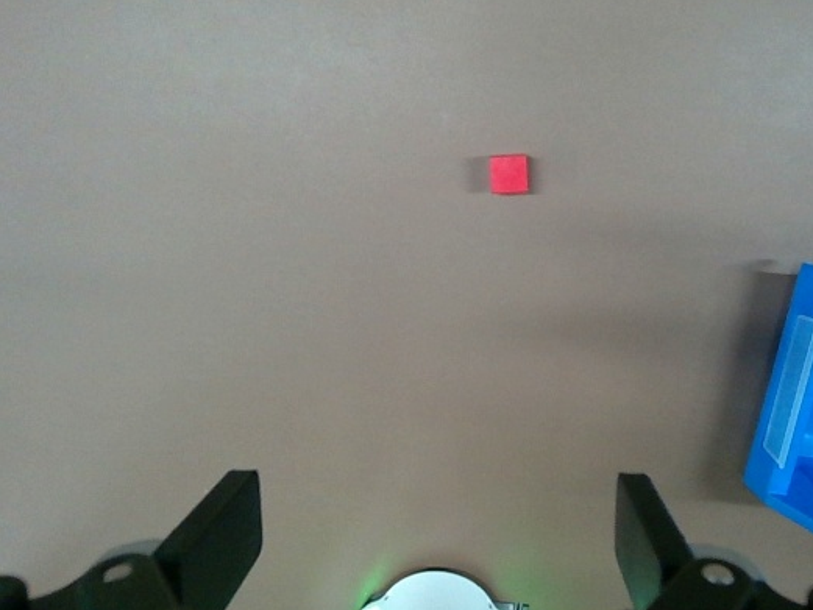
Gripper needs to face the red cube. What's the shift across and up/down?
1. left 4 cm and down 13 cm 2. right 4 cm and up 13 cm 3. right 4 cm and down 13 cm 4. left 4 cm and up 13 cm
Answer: 2.
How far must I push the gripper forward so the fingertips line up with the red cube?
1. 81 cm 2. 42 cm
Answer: 2.
